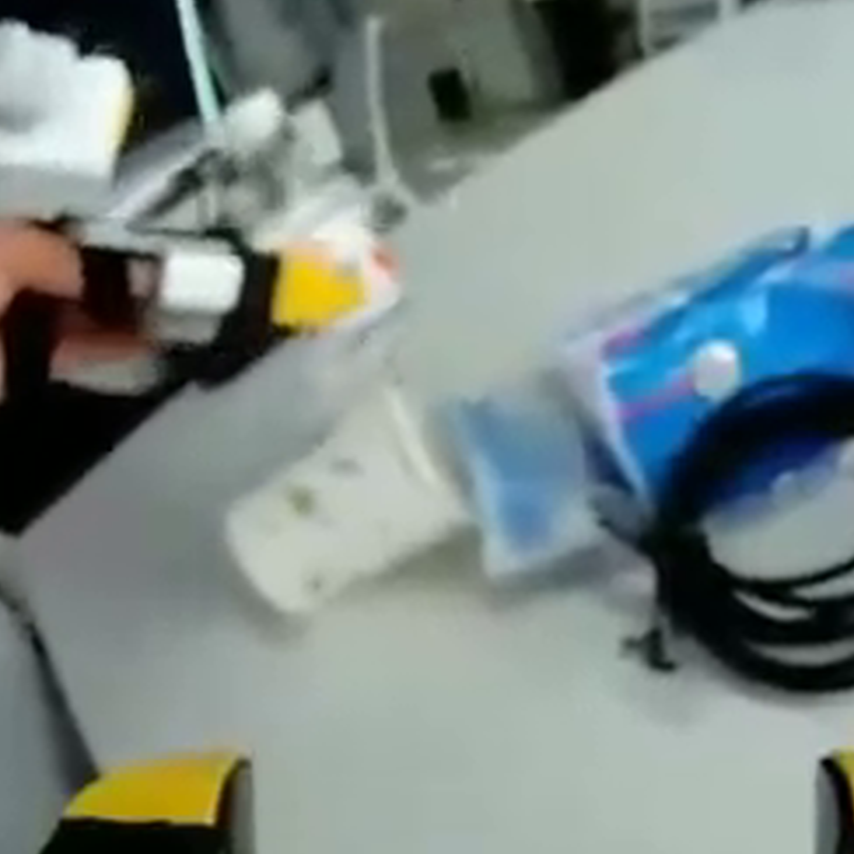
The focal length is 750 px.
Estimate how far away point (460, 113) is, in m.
3.843
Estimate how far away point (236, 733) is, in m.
0.246
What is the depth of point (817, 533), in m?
0.222
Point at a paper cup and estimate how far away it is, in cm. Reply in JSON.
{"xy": [372, 502], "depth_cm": 25.3}
